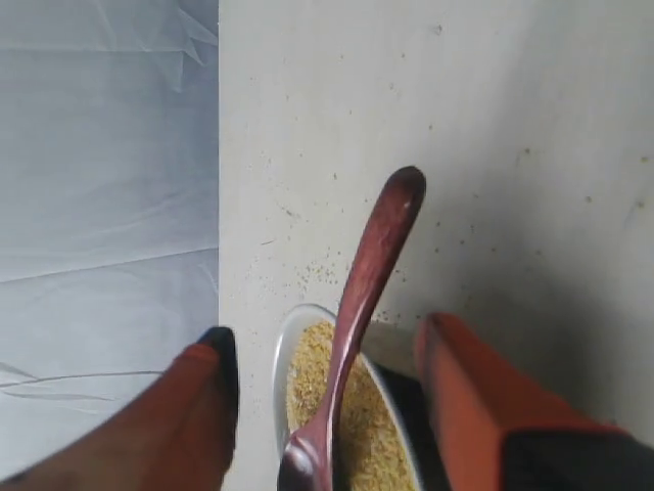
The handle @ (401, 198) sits 1.8 inches from the gripper's fingertips.
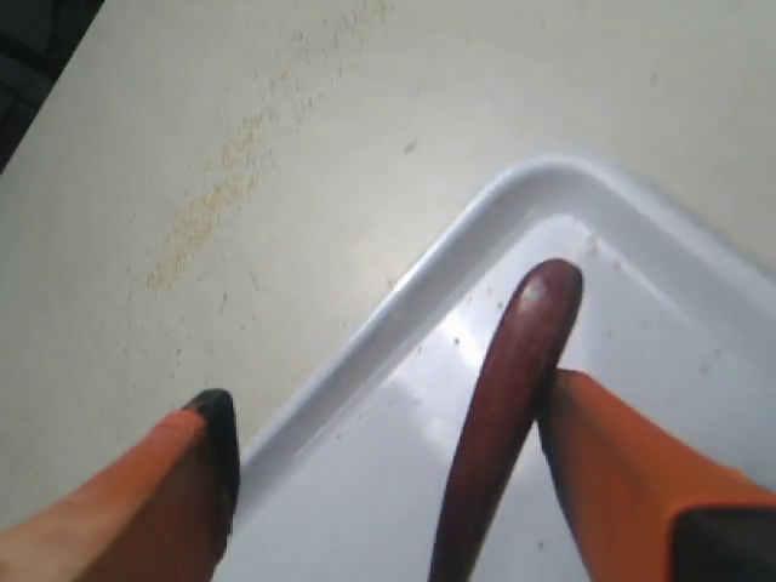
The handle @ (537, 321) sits 1.5 inches from the gripper's fingertips.
